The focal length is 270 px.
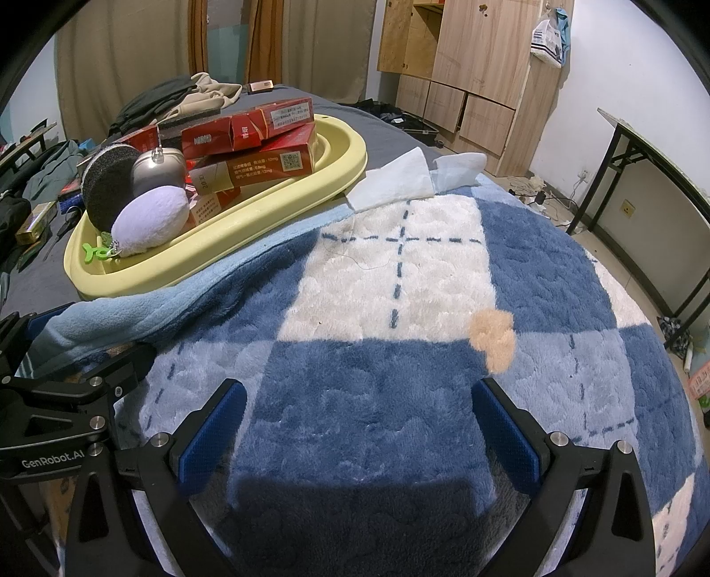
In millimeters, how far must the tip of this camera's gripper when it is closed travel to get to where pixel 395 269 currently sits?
60

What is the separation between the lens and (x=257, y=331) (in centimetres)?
11.8

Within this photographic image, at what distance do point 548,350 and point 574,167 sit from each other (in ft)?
5.739

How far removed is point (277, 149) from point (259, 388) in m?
0.130

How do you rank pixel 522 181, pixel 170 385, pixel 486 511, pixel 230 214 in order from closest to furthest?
1. pixel 486 511
2. pixel 170 385
3. pixel 230 214
4. pixel 522 181

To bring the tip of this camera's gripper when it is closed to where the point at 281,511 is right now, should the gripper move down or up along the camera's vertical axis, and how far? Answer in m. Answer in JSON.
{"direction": "down", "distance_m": 0.032}

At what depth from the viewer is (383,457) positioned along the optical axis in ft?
0.284

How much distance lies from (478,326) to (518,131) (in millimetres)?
1579

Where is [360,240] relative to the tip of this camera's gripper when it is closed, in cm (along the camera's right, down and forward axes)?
(0.1, -7.4, 1.8)

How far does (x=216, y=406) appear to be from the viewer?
79mm

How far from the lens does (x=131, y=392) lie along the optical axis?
0.093 metres

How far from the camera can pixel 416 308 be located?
0.124 metres

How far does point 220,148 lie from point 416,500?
19.7 centimetres

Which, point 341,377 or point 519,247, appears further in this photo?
point 519,247

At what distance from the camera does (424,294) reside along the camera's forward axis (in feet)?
0.420

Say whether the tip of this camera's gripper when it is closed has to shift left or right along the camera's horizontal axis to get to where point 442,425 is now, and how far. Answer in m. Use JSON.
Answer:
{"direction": "right", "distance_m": 0.030}

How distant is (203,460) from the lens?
63 millimetres

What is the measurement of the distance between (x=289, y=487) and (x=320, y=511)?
0.53 inches

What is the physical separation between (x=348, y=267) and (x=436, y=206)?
8.0cm

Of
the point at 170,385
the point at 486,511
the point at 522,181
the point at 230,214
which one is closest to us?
the point at 486,511

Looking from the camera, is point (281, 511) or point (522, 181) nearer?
point (281, 511)

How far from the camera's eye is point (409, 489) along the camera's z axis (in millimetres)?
79

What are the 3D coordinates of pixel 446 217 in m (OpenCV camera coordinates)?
(0.057, -0.058, 0.162)

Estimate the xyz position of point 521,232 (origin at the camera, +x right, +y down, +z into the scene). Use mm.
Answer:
(111, -52, 159)

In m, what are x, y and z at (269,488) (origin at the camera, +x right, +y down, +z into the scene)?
(-0.031, 0.062, 0.079)

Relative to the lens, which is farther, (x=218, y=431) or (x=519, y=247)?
(x=519, y=247)

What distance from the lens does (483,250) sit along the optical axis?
14.5cm
